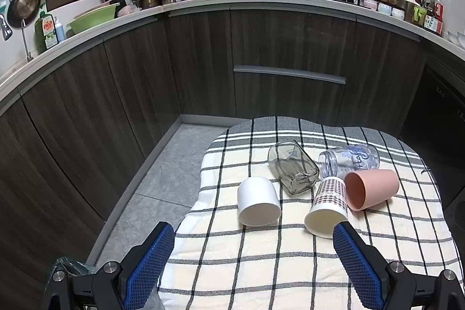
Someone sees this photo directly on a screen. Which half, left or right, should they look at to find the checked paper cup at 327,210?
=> Right
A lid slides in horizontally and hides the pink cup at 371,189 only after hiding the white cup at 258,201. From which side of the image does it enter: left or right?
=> Left
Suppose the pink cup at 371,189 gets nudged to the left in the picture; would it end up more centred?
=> Yes
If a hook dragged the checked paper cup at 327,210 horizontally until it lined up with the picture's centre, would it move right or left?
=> Left
